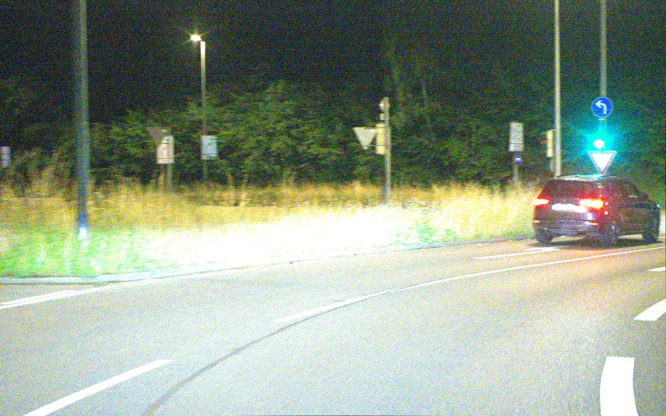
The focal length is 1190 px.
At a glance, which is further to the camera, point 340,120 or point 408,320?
point 340,120

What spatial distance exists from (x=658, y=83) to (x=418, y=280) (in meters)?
48.4

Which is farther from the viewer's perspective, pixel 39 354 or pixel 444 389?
pixel 39 354

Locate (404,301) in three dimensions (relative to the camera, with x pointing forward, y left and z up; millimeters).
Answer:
(14864, -928, -1209)

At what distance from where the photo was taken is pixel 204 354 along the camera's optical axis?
33.3 feet

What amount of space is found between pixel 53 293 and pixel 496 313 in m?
5.38

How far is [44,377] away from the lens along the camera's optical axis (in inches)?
348

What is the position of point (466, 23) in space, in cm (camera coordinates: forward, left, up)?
(7875, -902, 1189)

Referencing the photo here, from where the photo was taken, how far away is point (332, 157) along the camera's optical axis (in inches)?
2871

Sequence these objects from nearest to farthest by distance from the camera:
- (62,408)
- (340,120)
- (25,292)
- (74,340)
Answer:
(62,408)
(74,340)
(25,292)
(340,120)

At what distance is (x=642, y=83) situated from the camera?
63223 mm

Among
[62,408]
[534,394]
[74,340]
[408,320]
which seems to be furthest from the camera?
[408,320]

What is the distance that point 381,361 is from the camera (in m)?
10.2

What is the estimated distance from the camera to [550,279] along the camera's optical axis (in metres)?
18.3

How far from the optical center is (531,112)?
6677 centimetres

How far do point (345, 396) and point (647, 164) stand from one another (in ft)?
189

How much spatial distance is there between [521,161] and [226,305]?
53454 millimetres

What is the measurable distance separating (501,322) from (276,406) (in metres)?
5.58

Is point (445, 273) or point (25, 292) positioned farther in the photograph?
point (445, 273)

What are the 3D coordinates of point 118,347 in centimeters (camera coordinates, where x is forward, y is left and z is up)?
(1036, 185, -125)

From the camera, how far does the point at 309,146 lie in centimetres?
7383

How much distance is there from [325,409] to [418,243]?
16.1 m

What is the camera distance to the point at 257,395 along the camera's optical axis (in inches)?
332
